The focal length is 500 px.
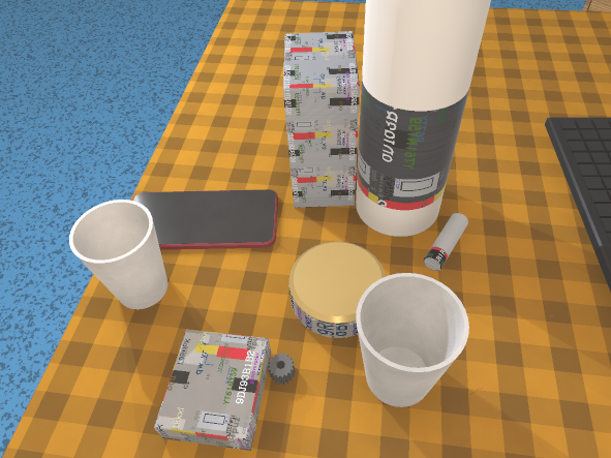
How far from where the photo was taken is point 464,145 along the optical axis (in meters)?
0.59

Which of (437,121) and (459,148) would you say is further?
(459,148)

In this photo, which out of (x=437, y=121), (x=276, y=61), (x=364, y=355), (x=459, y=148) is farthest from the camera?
(x=276, y=61)

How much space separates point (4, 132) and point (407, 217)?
177.7 cm

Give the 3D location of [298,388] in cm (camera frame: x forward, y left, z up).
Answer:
(40.9, 0.6, -13.0)

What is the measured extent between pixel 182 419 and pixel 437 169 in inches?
11.52

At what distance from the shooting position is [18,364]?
1.22 metres

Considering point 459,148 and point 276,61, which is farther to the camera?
point 276,61

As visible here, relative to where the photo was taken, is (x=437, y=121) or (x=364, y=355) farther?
(x=437, y=121)

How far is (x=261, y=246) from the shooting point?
49.9 centimetres

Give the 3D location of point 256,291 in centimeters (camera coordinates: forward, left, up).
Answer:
(47.1, 4.6, -5.8)

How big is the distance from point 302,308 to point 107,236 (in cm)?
18.6

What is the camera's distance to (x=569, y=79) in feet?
2.16

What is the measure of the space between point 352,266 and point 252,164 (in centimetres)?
20.3

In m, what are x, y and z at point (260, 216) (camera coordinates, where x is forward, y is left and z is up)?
(0.519, 0.047, 0.013)

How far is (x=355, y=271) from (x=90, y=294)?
25.2 cm

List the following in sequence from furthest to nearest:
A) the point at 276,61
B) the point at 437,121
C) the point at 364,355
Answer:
the point at 276,61, the point at 437,121, the point at 364,355

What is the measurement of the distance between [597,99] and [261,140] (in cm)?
42.7

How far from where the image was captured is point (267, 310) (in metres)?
0.46

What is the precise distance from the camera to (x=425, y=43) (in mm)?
342

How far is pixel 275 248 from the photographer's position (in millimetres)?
502

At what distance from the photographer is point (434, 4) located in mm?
323

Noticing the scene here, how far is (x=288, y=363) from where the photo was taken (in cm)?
40.8
